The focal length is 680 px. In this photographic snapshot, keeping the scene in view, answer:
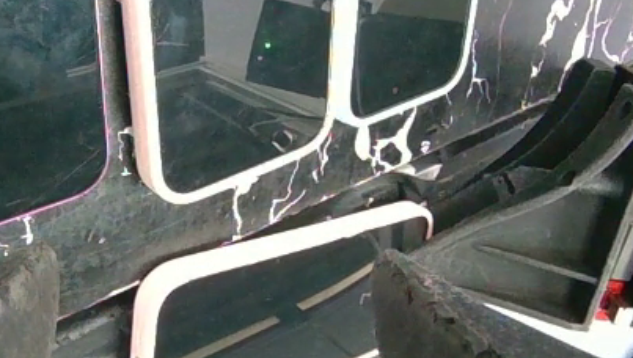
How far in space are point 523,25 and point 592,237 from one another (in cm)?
11.7

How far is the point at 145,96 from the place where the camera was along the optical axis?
0.601 ft

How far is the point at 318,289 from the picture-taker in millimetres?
279

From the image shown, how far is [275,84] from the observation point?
217 millimetres

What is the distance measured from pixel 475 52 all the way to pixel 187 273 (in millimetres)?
173

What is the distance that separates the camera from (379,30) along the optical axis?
24.4 centimetres

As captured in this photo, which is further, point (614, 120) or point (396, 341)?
point (614, 120)

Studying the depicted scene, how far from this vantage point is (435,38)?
27.1 centimetres

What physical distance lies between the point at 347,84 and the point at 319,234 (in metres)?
0.061

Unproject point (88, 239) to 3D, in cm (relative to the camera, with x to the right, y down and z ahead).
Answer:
(-6.9, 1.8, 19.9)

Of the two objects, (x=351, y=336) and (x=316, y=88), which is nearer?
(x=316, y=88)

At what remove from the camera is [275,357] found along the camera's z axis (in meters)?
0.274

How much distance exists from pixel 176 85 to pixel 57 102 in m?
0.035

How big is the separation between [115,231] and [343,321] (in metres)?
0.128

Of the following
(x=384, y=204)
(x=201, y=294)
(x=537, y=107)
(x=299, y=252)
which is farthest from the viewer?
(x=537, y=107)

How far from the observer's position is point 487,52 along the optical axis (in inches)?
12.92

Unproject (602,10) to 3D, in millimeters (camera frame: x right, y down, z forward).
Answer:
(156, -93, 399)

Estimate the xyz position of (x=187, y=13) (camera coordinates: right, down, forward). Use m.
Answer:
(-0.035, -0.045, 0.182)

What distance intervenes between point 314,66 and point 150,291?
92 millimetres

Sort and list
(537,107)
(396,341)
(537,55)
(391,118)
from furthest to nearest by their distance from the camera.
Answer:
(537,107), (537,55), (391,118), (396,341)

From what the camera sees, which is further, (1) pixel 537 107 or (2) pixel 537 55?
(1) pixel 537 107

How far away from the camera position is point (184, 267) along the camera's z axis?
0.223m

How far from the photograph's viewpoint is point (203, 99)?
0.197 metres
